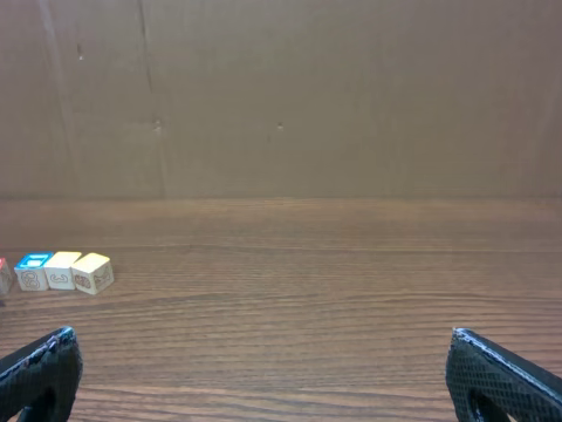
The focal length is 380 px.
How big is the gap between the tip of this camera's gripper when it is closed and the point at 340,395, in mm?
231

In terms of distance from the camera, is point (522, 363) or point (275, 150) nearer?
point (522, 363)

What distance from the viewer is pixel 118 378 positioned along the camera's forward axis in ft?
0.994

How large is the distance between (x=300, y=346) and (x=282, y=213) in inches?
10.42

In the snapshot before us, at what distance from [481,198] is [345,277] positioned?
33.4 centimetres

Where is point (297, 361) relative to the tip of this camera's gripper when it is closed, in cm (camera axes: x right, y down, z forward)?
(1.9, 9.3, 22.7)

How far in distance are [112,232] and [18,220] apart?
0.164 metres

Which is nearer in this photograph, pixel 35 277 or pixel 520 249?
pixel 35 277

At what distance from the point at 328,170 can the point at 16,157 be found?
507 millimetres

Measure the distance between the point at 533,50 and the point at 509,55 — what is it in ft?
0.101

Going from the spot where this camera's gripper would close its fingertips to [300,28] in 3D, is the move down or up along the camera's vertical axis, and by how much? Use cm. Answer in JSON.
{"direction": "up", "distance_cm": 28.4}

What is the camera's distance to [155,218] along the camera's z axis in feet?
1.838

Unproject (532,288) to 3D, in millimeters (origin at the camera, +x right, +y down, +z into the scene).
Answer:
(269, 84, 419)

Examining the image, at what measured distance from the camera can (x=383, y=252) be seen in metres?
0.482

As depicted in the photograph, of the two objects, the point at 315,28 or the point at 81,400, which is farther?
the point at 315,28

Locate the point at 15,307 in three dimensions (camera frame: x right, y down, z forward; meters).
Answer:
(-0.275, 0.100, 0.377)

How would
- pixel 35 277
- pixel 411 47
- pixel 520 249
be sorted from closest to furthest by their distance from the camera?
pixel 35 277 < pixel 520 249 < pixel 411 47

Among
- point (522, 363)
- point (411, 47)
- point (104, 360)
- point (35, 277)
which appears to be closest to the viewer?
point (522, 363)

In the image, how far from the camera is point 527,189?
0.637 meters

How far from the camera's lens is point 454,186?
0.632m

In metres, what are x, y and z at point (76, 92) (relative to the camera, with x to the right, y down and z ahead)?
(-0.307, -0.178, 0.551)

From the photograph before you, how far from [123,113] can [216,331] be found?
381 mm

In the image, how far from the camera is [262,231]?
52.6 cm

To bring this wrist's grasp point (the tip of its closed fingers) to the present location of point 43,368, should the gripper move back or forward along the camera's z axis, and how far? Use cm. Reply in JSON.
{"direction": "back", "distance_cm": 1.8}

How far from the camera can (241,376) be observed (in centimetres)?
30.7

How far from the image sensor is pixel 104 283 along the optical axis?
15.92 inches

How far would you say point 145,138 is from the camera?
1.916 feet
